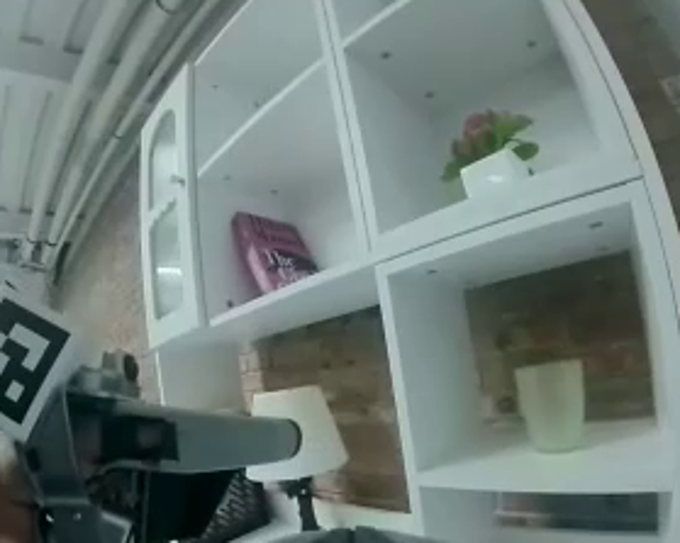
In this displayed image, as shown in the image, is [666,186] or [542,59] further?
[542,59]

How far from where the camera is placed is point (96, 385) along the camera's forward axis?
16.9 centimetres

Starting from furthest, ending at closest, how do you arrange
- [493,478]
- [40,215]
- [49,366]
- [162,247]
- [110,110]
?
[40,215]
[110,110]
[162,247]
[493,478]
[49,366]

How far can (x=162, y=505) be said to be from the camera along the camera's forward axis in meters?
0.18

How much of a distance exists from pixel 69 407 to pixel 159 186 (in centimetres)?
85.9

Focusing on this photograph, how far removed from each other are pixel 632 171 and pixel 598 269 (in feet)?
1.04

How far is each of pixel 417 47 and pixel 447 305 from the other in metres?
0.38

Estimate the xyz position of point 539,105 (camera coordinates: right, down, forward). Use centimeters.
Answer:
(31.0, -27.5, 53.9)

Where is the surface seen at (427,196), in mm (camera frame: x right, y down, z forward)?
(126, -112, 536)

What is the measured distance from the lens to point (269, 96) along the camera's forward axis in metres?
0.97

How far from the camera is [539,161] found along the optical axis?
52.8 centimetres

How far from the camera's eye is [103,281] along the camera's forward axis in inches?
88.08

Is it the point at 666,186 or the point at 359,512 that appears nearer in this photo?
the point at 666,186

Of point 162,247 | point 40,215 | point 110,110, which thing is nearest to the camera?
point 162,247

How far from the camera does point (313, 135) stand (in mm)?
695

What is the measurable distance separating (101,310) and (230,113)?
200.1cm

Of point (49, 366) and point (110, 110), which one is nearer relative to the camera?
point (49, 366)

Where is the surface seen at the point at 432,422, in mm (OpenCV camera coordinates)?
(111, 177, 402)

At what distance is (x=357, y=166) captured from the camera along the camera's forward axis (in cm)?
46.3

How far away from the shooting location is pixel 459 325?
52.6cm

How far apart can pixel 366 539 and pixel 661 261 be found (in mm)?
307

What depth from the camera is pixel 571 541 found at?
391mm

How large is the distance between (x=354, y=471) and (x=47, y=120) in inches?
105.02
